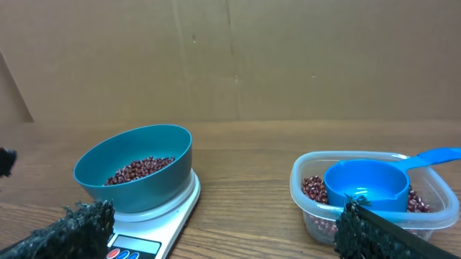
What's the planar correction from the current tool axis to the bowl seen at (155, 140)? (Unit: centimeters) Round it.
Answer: left 13 cm, down 12 cm
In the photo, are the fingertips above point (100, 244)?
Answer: yes
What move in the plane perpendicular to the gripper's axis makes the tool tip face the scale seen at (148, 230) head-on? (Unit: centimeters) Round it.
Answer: left 11 cm, down 18 cm
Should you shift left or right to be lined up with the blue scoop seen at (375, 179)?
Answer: right
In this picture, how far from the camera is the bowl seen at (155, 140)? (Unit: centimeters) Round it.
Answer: about 42 cm
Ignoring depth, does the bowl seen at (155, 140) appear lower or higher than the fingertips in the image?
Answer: higher
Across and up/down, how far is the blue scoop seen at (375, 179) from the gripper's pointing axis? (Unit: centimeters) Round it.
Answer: right 19 cm, down 11 cm
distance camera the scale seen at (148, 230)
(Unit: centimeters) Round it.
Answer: about 31 cm
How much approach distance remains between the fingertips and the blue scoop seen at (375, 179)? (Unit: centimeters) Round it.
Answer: about 17 cm
